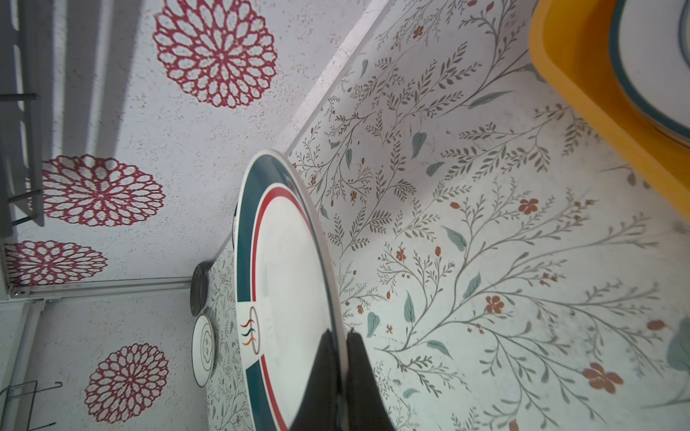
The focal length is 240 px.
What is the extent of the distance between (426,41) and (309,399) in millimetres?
369

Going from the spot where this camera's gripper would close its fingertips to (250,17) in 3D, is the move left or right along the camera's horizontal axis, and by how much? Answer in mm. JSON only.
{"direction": "left", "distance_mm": 134}

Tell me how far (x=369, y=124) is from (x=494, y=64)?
0.532 feet

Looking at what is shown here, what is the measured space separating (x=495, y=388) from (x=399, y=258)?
0.143 m

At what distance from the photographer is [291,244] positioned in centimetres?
15.6

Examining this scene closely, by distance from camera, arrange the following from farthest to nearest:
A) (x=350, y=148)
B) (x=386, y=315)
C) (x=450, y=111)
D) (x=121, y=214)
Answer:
(x=121, y=214) > (x=350, y=148) > (x=386, y=315) > (x=450, y=111)

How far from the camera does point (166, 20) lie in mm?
324

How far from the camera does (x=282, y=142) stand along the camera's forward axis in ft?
1.780

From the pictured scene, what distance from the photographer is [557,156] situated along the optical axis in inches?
8.13

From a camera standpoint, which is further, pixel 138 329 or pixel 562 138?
pixel 138 329

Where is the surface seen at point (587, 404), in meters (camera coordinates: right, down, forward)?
(0.182, 0.136, 0.179)

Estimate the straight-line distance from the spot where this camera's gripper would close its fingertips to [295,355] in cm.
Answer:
8.1

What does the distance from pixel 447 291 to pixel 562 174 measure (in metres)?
0.142

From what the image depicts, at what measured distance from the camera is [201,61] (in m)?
0.374

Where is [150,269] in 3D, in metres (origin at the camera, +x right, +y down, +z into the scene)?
(-0.592, 0.174, 0.739)

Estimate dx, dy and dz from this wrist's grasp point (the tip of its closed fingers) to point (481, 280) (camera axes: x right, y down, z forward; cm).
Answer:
(13.7, 1.5, 14.2)

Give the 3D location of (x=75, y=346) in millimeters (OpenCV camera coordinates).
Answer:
(-691, 332, 622)

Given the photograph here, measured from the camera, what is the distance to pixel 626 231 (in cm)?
17.5

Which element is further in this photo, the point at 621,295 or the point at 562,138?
the point at 562,138

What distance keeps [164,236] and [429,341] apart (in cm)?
69.8

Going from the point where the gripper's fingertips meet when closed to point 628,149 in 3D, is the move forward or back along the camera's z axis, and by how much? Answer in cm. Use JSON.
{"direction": "forward", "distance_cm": 3.6}

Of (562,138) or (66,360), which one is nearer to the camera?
(562,138)

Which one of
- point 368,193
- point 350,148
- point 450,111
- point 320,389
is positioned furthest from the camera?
point 350,148

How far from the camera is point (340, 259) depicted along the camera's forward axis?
1.217 feet

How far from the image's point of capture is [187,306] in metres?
0.832

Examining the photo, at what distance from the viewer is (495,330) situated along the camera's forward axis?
0.735ft

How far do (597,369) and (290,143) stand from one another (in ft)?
1.775
